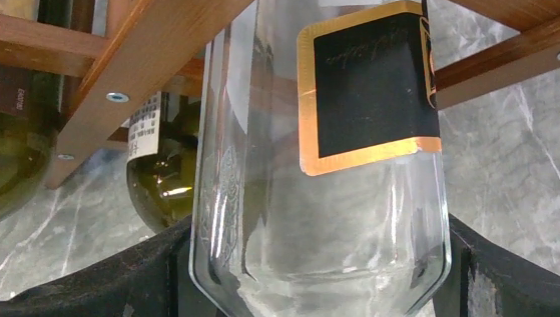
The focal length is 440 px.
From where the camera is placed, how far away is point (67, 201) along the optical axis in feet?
1.13

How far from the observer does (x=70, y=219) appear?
1.116 ft

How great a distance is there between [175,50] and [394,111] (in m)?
0.07

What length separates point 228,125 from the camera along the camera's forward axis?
11.5 centimetres

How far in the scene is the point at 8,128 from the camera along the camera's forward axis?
17.1cm

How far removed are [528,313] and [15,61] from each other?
0.17m

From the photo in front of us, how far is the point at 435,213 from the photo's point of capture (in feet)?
0.34

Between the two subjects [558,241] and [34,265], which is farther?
[34,265]

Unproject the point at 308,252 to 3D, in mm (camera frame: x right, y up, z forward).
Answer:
(7, -22, 104)

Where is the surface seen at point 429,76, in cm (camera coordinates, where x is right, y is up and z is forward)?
(3.8, 2.1, 10.8)

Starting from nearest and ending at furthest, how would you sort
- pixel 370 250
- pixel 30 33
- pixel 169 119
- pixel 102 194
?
pixel 370 250
pixel 30 33
pixel 169 119
pixel 102 194

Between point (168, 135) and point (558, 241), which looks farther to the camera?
point (558, 241)

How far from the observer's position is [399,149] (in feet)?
0.34

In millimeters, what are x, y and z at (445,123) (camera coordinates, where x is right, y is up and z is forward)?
(112, 24, 282)

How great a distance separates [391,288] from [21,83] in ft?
0.50

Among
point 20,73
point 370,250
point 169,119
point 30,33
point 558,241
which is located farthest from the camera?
point 558,241

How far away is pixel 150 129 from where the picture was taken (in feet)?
0.66

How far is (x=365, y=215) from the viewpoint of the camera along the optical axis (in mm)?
103

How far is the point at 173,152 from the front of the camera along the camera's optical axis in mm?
204

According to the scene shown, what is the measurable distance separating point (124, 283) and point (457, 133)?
24.4 cm

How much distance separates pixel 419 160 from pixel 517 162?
200 millimetres

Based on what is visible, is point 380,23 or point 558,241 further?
point 558,241

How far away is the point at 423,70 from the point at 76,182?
0.30 metres
